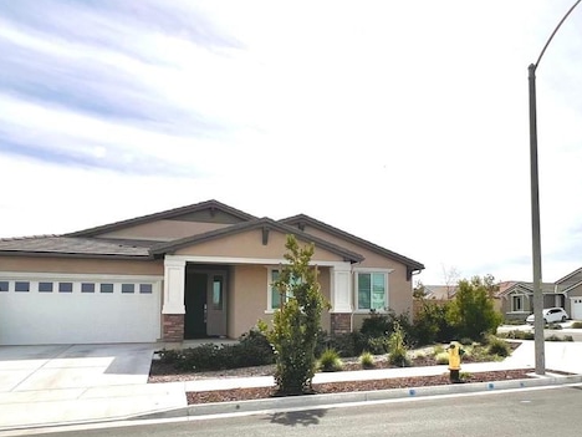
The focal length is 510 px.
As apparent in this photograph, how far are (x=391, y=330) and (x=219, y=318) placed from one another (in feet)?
20.9

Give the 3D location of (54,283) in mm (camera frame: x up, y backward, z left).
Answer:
(-2187, -16487, 7974)

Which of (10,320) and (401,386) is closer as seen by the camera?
(401,386)

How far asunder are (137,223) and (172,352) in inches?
354

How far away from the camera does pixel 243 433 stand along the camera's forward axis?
270 inches

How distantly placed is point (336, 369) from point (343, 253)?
19.6 ft

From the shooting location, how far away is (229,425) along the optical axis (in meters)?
7.35

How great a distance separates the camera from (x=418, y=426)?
7319 mm

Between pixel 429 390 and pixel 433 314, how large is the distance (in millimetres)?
10876

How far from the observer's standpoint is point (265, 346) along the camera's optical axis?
542 inches

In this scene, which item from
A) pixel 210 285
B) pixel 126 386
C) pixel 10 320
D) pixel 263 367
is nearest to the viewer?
pixel 126 386

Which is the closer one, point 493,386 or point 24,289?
point 493,386

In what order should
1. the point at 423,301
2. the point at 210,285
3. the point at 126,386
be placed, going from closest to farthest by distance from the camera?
1. the point at 126,386
2. the point at 210,285
3. the point at 423,301

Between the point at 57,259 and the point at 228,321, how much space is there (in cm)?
642

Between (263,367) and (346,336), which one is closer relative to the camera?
(263,367)

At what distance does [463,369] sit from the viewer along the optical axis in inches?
494

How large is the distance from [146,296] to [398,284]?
1020 centimetres

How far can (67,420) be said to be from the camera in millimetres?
7621

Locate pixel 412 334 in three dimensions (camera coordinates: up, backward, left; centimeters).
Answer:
(-424, -1868, -439)

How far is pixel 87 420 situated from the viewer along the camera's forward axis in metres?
7.63

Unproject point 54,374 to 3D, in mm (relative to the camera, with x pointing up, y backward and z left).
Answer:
(-3563, -11137, 5416)

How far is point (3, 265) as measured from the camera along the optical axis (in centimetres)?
1609

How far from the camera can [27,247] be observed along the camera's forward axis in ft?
54.4
